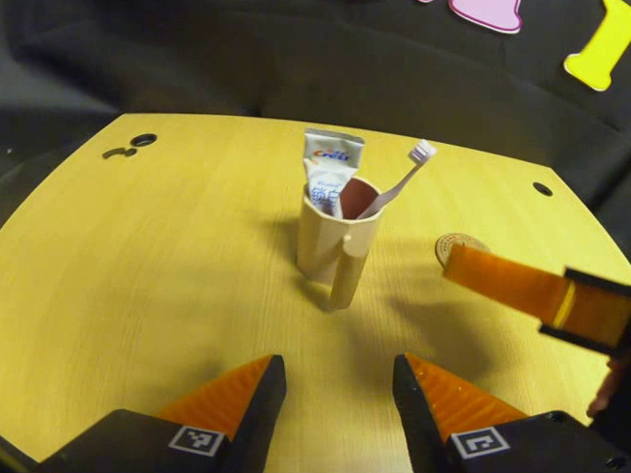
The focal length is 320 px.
Roughly how far is the toothpaste located at (332, 164) from the spot at (255, 114) in the actual scene?
A: 131 millimetres
B: 407 millimetres
C: 74 millimetres
D: 231 millimetres
B
How far away from the viewer does the cup located at (334, 240) sit?
A: 137 millimetres
B: 35 millimetres
C: 272 millimetres
D: 69 millimetres
C
am i right that the spot at (255, 114) is further from camera than the desktop located at (129, 274)
A: Yes
B: No
A
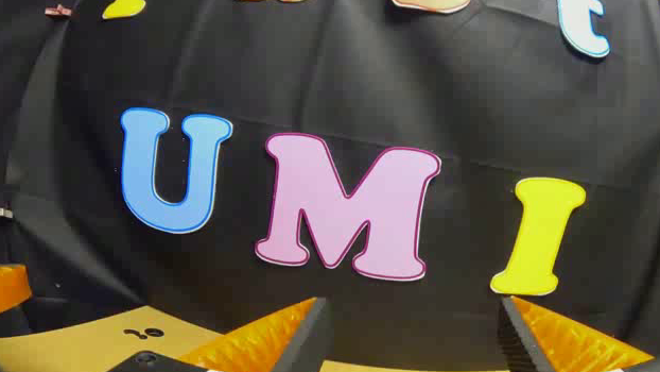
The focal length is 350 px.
Roughly how far is the spot at (628, 163) from the spot at (611, 63) in the actual scene?
A: 113 millimetres
B: 191 millimetres
C: 322 millimetres
C
How far away from the viewer does the spot at (450, 93) sit?
A: 369 millimetres
B: 1176 millimetres
C: 659 millimetres
C
